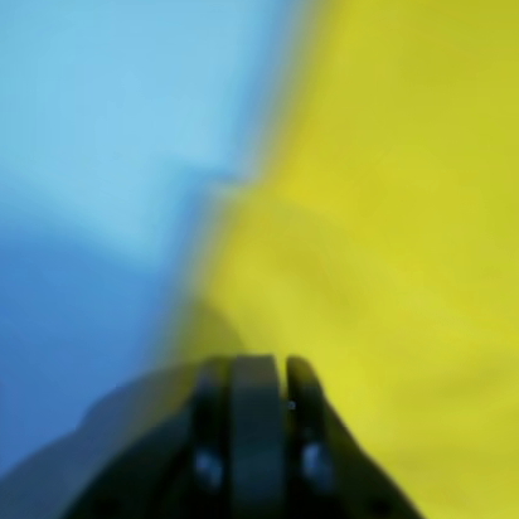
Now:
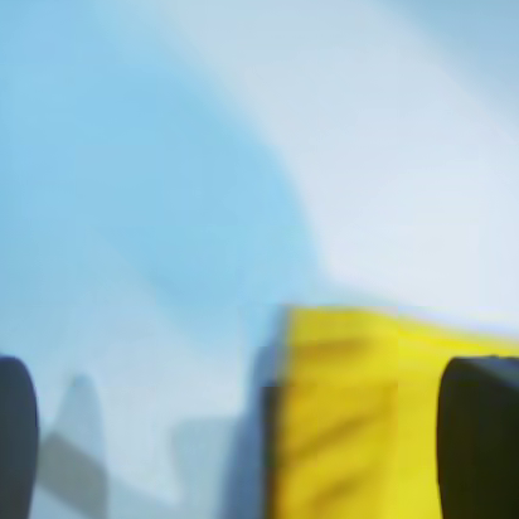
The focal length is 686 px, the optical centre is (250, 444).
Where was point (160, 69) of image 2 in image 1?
out of view
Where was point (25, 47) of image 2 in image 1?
out of view
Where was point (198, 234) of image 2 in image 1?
out of view
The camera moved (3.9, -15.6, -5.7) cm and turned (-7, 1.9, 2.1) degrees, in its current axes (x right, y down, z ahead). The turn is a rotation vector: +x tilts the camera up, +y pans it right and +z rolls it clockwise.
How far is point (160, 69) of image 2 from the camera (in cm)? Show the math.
Same point in image 1: out of view, so can't triangulate
Estimated depth ≈ 12.9 cm
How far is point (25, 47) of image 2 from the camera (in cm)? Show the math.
Same point in image 1: out of view, so can't triangulate
Estimated depth ≈ 12.7 cm
